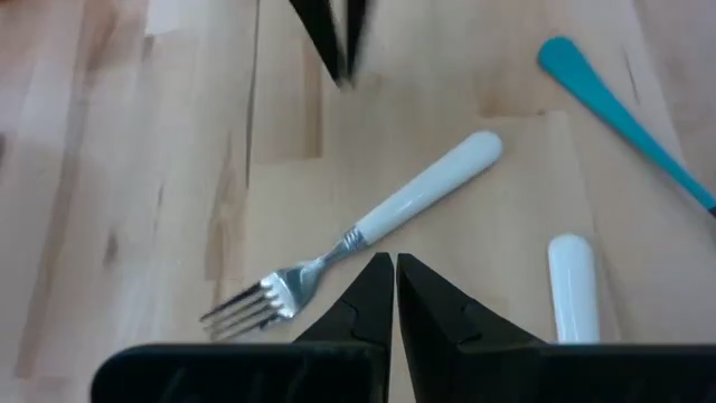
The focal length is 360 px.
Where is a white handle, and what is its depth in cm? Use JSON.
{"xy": [476, 152], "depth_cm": 18.3}
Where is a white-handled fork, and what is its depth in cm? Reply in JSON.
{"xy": [270, 302], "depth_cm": 18.5}
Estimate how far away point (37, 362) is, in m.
0.196
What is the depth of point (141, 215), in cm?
21.3
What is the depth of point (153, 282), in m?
0.199
